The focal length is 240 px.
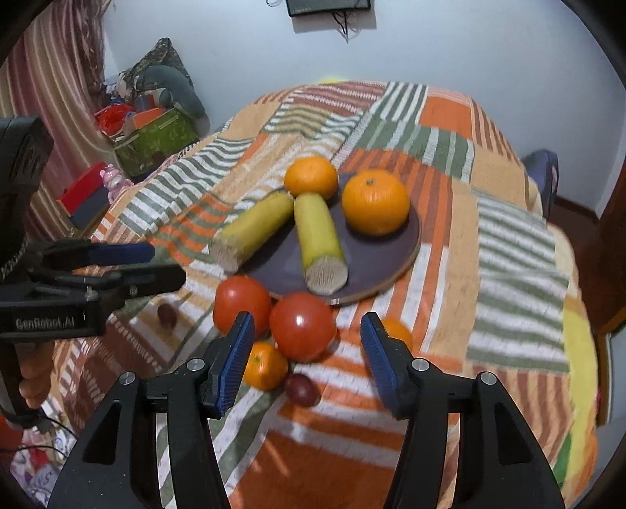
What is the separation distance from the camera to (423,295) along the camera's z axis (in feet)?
0.59

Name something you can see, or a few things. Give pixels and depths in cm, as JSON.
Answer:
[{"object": "green box", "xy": [157, 137], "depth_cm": 113.1}, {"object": "dark plate", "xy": [392, 254], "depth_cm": 21.2}]

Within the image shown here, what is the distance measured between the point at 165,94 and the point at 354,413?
173.7cm

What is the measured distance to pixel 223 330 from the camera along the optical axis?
171 mm

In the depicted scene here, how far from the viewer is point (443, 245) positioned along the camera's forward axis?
0.698 feet

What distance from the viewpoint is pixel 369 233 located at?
22.8cm

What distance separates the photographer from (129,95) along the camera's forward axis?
1.02 metres

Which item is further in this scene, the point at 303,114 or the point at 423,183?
the point at 303,114

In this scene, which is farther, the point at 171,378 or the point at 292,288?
the point at 292,288

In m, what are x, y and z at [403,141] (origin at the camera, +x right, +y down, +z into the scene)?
(0.162, -0.196, 0.344)

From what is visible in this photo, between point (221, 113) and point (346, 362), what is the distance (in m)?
1.68

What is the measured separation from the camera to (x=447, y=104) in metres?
0.41

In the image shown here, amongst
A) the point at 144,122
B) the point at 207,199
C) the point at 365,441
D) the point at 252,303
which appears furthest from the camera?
the point at 144,122

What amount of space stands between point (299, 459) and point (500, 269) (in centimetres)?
23.8

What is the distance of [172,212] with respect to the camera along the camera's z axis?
1.088 feet

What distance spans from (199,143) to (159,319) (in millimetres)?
424

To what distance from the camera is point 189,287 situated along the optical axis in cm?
23.8

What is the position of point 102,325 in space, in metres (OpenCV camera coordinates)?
(-0.093, 0.030, 0.078)
